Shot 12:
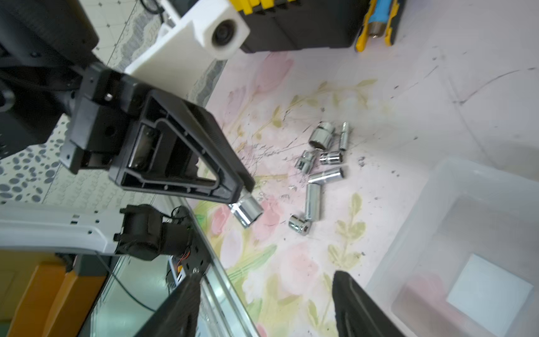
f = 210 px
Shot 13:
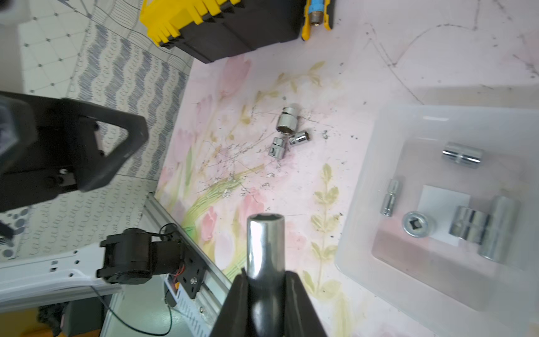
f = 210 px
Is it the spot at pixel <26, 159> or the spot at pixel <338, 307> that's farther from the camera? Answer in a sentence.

The spot at pixel <338, 307> is the farther one.

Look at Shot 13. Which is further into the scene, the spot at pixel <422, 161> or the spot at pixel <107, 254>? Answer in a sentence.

It would be the spot at pixel <107, 254>.

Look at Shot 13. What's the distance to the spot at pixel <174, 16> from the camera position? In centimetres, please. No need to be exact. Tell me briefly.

Close to 38cm.

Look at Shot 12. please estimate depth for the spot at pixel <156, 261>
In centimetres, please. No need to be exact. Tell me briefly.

55cm.

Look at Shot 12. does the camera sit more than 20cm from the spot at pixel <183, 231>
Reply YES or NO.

YES.

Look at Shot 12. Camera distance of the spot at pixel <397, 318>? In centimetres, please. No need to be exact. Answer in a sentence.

The depth is 21cm.

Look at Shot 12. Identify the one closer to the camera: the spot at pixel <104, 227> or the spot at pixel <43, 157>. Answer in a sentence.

Pretty sure it's the spot at pixel <104, 227>.

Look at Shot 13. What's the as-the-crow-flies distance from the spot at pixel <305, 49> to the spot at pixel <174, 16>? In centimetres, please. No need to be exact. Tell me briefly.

25cm

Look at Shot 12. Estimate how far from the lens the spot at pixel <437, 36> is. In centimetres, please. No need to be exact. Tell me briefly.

Depth: 26cm.

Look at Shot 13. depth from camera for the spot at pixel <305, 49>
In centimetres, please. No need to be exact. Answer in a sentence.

The depth is 36cm.

